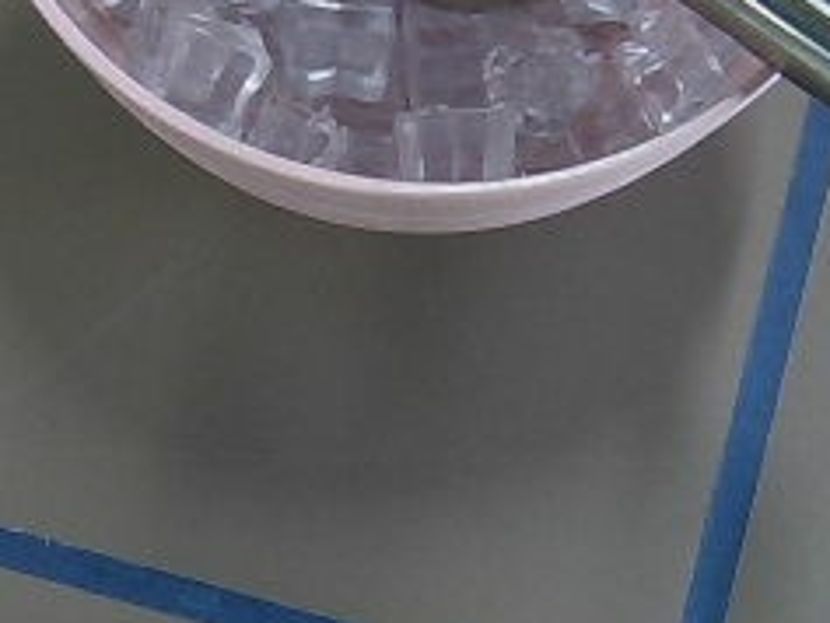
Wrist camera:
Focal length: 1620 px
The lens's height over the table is 15.7 inches.
